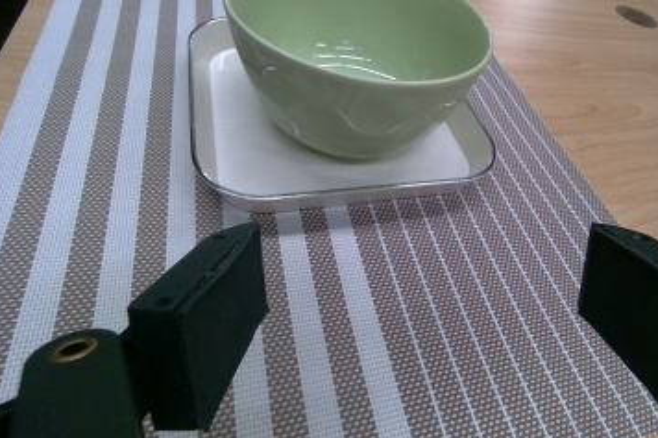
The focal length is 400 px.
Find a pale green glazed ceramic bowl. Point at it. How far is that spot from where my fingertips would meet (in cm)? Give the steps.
Where the fingertips would meet: pixel (422, 248), depth ≈ 11.4 cm
Pale green glazed ceramic bowl: pixel (365, 67), depth ≈ 24.1 cm
Forward = object depth - fingertip depth = 24.1 - 11.4 = 12.7 cm
Right of the fingertips ≈ -2.4 cm
Down from the fingertips ≈ -10.1 cm
Straight-line distance = √(forward² + right² + down²) = √(12.7² + (-2.4)² + (-10.1)²) = 16.4 cm
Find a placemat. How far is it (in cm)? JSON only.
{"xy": [424, 344], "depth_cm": 16.0}
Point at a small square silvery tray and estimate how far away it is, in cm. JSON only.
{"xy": [272, 176], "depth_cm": 19.8}
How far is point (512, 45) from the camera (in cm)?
34.0
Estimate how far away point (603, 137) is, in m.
0.28
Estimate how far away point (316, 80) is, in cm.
14.9
